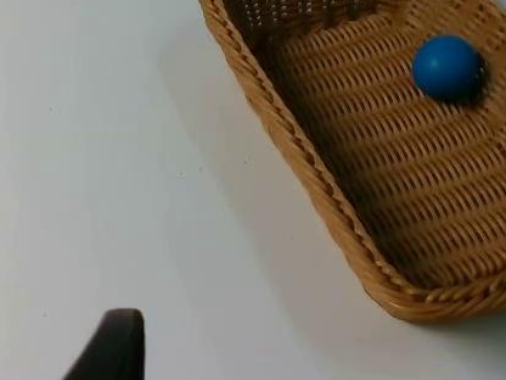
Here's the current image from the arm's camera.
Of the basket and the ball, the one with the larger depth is the ball.
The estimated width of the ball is 49 mm.
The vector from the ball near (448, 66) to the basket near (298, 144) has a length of 141 mm.
